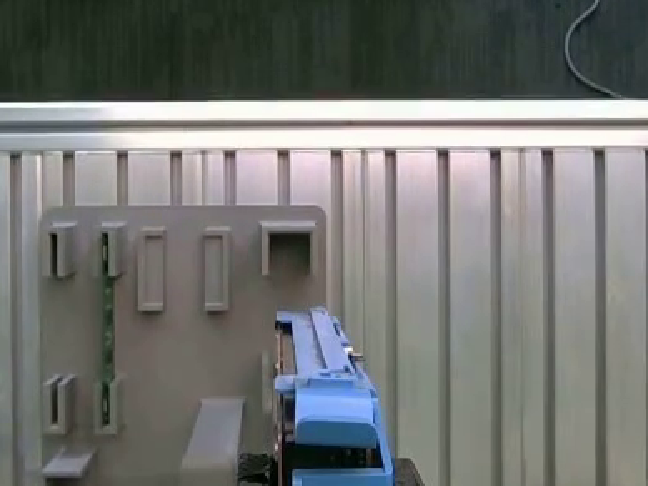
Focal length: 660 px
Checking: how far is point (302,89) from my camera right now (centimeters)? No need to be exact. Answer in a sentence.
Point (302,89) appears at a camera distance of 128 cm.
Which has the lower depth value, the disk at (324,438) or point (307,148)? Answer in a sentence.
When the disk at (324,438) and point (307,148) are compared by distance to the camera, the closer is the disk at (324,438).
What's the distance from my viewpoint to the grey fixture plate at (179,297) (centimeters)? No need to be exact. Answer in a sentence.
Measured from the camera, the grey fixture plate at (179,297) is 47 cm away.
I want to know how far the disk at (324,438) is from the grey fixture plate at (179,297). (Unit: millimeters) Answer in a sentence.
Taking depth into account, the disk at (324,438) and the grey fixture plate at (179,297) are 347 mm apart.
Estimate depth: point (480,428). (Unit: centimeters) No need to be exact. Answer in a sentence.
The depth of point (480,428) is 51 cm.
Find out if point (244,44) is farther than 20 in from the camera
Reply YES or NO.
YES.
